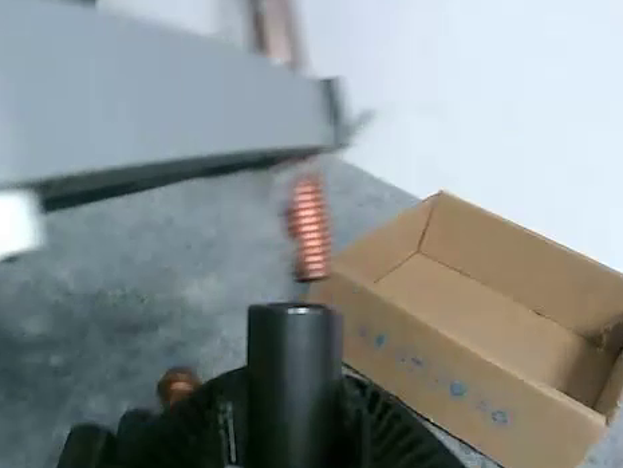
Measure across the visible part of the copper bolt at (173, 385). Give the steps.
Actual size ~ 1.8 cm
Edge pixels: (158, 396), (193, 372)
Size in the image = sqrt((193 - 158)**2 + (396 - 372)**2) = 42 px
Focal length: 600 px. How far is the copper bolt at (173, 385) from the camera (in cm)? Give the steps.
Distance from the camera = focal length * actual size / size in the image = 600 * 1.8 / 42 = 25.7 cm
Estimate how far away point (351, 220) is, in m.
0.47
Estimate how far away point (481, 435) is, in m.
0.29
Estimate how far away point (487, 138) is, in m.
0.48
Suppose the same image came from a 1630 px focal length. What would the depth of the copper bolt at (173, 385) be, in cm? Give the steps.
Distance from the camera = focal length * actual size / size in the image = 1630 * 1.8 / 42 = 69.9 cm
